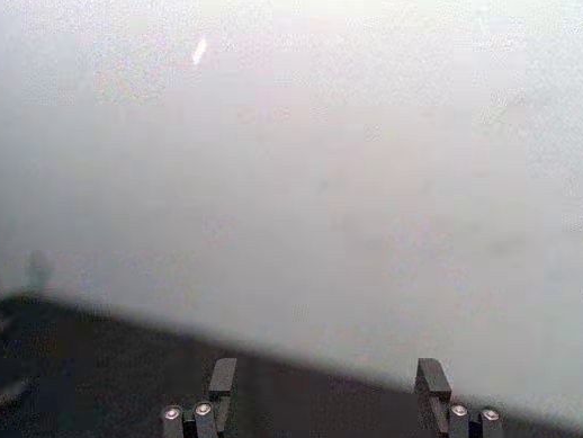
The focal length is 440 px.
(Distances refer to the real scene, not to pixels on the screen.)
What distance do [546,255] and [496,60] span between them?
15.9 centimetres

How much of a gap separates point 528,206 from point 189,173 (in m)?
0.363

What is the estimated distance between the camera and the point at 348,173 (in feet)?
1.379

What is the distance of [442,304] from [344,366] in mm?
153

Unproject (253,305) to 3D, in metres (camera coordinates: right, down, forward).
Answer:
(-0.047, 0.109, 0.554)

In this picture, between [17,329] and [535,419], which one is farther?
[17,329]

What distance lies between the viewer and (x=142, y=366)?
0.557 metres

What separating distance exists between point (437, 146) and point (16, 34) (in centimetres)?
57.3

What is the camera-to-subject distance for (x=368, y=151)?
1.315 feet

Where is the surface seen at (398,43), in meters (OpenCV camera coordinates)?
(0.086, -0.141, 0.355)

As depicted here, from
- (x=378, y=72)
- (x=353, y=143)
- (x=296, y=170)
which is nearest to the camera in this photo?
(x=378, y=72)

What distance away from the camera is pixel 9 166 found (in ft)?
2.412

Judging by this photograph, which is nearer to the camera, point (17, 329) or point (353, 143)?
point (353, 143)

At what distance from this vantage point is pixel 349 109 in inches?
15.62

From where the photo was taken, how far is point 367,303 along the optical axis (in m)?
0.462

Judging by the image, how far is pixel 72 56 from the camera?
0.564 m

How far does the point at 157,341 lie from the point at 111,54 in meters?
0.368

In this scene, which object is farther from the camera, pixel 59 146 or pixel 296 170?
pixel 59 146

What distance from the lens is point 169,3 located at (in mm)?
459

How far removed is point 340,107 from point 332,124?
0.69 inches

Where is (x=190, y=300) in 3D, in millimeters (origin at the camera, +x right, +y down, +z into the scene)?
(-139, 113, 616)

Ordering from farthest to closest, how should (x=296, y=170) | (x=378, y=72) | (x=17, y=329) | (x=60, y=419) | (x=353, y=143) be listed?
(x=17, y=329) → (x=60, y=419) → (x=296, y=170) → (x=353, y=143) → (x=378, y=72)

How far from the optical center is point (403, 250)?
41.8 cm
